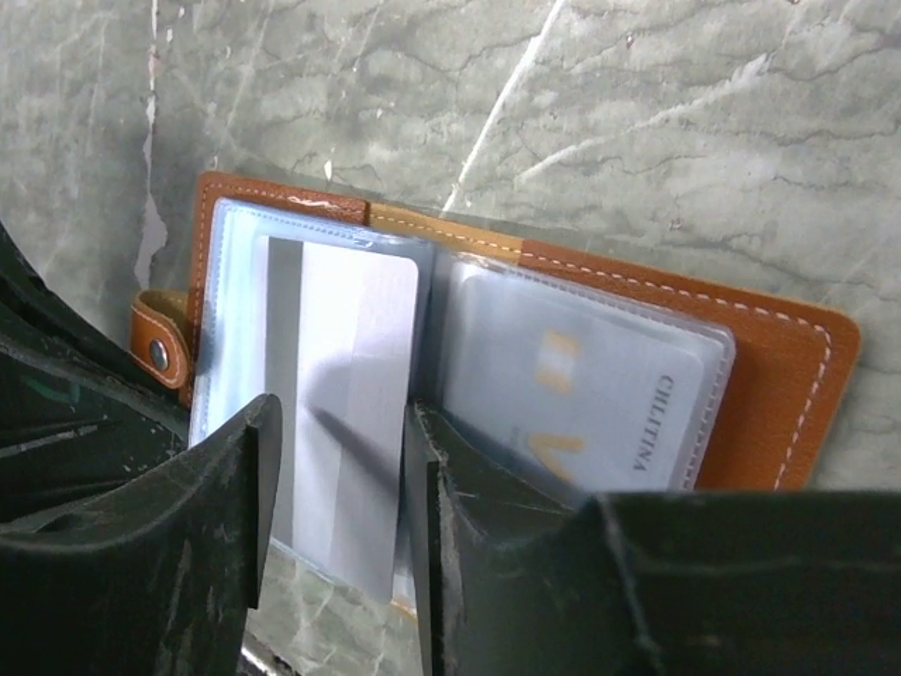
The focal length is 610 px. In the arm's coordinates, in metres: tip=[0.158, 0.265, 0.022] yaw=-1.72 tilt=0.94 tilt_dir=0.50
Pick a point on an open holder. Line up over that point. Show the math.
Open holder: at (772, 354)
Spot straight below the gripper: (344, 411)
Offset right in the picture ≈ 0.086 m
Offset up in the picture ≈ 0.023 m
Picture right, in the arm's axes = (cos(yaw), sin(yaw)) = (cos(-1.72), sin(-1.72)) = (-0.149, -0.989)
Picture up, in the arm's axes = (-sin(yaw), cos(yaw)) = (0.989, -0.149)
Move = offset right × picture right + offset up × picture up = 0.086 × (-0.149, -0.989) + 0.023 × (0.989, -0.149) = (0.010, -0.088) m
New position = tip + move = (0.158, 0.265) + (0.010, -0.088) = (0.168, 0.177) m
Distance to move = √(0.010² + (-0.088)²) = 0.089 m
Lined up already (within 0.02 m)? 0.089 ≥ 0.02, so no
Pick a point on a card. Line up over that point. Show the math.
Card: at (349, 340)
Spot straight below the gripper: (344, 411)
Offset right in the picture ≈ 0.002 m
Offset up in the picture ≈ 0.019 m
Picture right, in the arm's axes = (cos(yaw), sin(yaw)) = (cos(-1.72), sin(-1.72)) = (-0.149, -0.989)
Picture up, in the arm's axes = (-sin(yaw), cos(yaw)) = (0.989, -0.149)
Move = offset right × picture right + offset up × picture up = 0.002 × (-0.149, -0.989) + 0.019 × (0.989, -0.149) = (0.018, -0.005) m
New position = tip + move = (0.158, 0.265) + (0.018, -0.005) = (0.176, 0.260) m
Distance to move = √(0.018² + (-0.005)²) = 0.019 m
Lined up already (within 0.02 m)? 0.019 < 0.02, so yes
